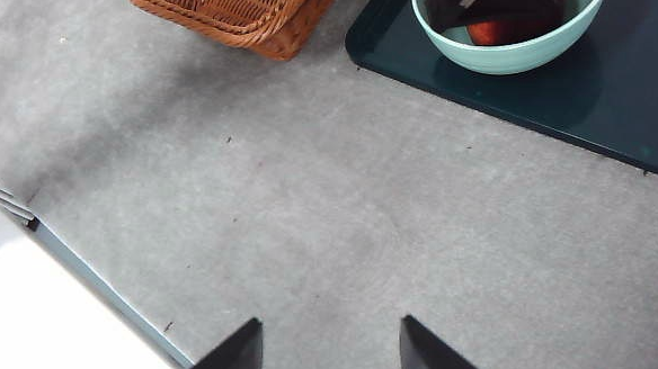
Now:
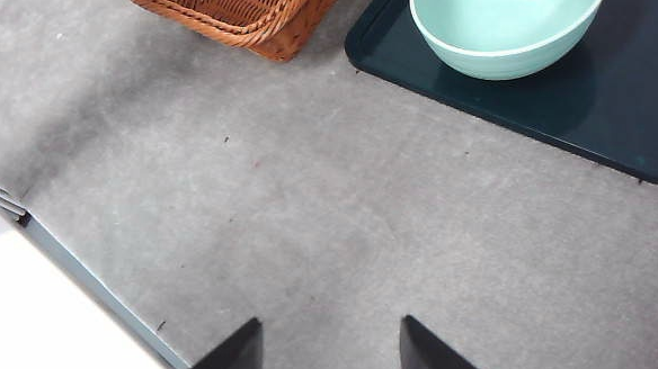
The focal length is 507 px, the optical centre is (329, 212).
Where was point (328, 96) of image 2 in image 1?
[330, 94]
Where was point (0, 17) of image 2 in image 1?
[4, 23]
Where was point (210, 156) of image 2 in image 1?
[213, 157]
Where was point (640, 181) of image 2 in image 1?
[645, 172]
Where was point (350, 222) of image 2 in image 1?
[354, 219]
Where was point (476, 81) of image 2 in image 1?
[478, 76]
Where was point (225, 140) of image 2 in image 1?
[228, 140]
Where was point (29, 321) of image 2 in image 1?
[38, 324]
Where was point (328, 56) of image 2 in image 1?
[329, 54]
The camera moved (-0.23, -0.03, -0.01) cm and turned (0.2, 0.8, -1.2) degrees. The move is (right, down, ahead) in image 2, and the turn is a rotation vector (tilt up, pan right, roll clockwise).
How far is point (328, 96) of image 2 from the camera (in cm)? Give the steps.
In image 1: (330, 94)
Lens distortion: small
With the camera's turn undone = (330, 94) rotated by (-0.2, -0.8, 1.2) degrees = (325, 96)
Disparity in x = 325 - 328 = -3 px, too small to triangulate
Depth: about 40.8 cm
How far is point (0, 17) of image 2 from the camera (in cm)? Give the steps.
In image 1: (4, 23)
Lens distortion: small
With the camera's turn undone = (4, 23) rotated by (-0.2, -0.8, 1.2) degrees = (-2, 16)
Disparity in x = -2 - 0 = -2 px, too small to triangulate
Depth: about 64.4 cm
